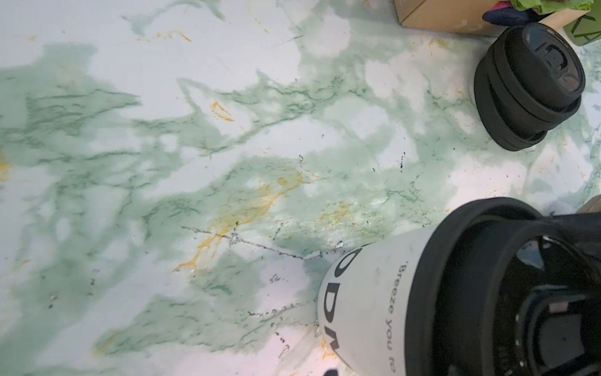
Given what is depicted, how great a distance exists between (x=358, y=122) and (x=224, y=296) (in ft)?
0.408

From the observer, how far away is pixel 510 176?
27.1 centimetres

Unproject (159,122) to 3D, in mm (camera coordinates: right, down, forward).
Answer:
(-63, -29, 184)

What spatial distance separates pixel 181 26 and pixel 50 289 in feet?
0.406

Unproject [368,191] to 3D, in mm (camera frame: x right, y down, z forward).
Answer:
(46, 2, 217)

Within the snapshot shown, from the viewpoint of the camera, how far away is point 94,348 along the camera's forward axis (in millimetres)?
162

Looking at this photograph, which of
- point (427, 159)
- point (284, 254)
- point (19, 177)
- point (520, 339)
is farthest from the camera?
point (427, 159)

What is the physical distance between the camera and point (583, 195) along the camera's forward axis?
1.021 ft

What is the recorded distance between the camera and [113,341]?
0.164 meters

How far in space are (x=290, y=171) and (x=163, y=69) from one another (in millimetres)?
75

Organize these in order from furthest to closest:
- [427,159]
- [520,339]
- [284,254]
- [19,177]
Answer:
[427,159]
[284,254]
[19,177]
[520,339]

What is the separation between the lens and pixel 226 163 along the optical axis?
191mm

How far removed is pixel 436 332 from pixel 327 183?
4.91 inches

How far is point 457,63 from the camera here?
0.875ft

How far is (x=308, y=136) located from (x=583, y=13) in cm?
30.7

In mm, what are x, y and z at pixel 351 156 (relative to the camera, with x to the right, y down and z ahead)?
(34, -19, 217)

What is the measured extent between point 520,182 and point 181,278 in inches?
10.88

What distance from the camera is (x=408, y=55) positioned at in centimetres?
24.8

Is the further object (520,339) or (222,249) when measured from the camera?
(222,249)

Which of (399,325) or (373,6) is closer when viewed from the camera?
(399,325)

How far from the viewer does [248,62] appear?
0.204 m

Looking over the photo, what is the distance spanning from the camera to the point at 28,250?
0.529ft
